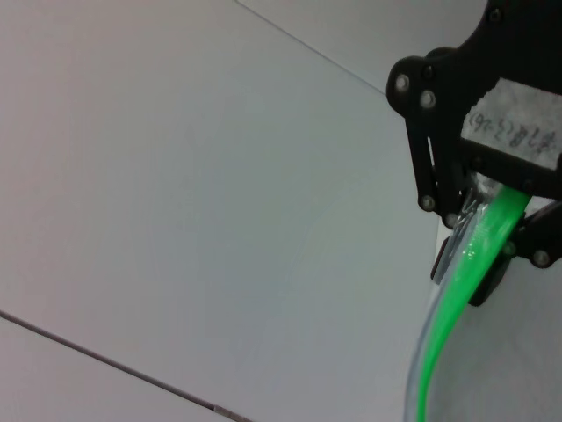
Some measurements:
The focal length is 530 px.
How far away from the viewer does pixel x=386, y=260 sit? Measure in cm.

That's 42.2 centimetres.

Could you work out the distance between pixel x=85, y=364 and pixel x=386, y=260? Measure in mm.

About 231 millimetres apart.

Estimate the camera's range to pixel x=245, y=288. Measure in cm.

Roughly 37.0 centimetres.

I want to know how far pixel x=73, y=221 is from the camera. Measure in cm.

Roughly 33.9 centimetres.

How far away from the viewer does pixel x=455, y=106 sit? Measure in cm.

9.4 centimetres from the camera.

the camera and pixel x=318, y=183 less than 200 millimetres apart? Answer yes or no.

No.

